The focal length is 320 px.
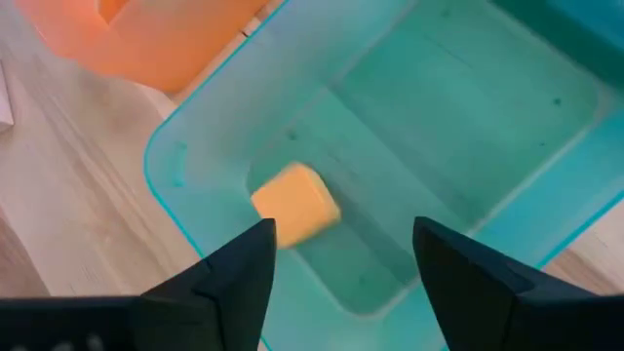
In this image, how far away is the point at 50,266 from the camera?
0.215 meters

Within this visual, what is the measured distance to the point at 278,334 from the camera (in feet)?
0.570

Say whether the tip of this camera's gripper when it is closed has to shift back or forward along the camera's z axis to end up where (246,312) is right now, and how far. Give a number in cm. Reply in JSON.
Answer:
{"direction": "back", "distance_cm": 3.5}

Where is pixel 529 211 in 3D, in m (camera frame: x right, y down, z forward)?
(0.104, 0.017, 0.154)

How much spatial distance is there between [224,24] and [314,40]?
6.2cm

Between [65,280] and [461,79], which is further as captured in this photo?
[65,280]

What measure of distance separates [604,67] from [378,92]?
0.346 ft

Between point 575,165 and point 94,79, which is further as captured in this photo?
point 94,79

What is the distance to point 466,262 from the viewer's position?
0.242ft

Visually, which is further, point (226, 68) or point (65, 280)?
point (65, 280)

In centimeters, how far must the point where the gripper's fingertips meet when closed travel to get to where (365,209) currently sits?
6.6

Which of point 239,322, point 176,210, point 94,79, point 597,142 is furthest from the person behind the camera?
point 94,79

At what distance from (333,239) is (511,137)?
10.6cm

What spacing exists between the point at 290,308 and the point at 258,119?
112mm

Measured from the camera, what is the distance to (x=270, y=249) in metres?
0.094

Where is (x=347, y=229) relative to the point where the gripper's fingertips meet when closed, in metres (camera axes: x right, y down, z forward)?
(0.005, 0.011, 0.065)

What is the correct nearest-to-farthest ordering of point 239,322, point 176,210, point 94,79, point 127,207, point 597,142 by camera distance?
1. point 239,322
2. point 176,210
3. point 597,142
4. point 127,207
5. point 94,79

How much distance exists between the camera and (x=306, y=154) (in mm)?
185

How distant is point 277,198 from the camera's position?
0.151 meters

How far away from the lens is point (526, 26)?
16.5 cm

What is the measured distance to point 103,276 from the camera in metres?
0.205

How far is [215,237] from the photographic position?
13.6 centimetres

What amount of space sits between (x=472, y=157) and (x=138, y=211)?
0.672 feet

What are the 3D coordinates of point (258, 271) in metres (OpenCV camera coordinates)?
(-0.016, 0.025, 0.083)

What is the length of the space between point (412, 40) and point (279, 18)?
84 millimetres

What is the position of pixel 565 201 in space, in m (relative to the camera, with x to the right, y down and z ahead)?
(0.119, 0.012, 0.151)

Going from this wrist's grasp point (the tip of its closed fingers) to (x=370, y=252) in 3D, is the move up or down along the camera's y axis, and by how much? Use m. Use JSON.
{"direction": "down", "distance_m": 0.022}
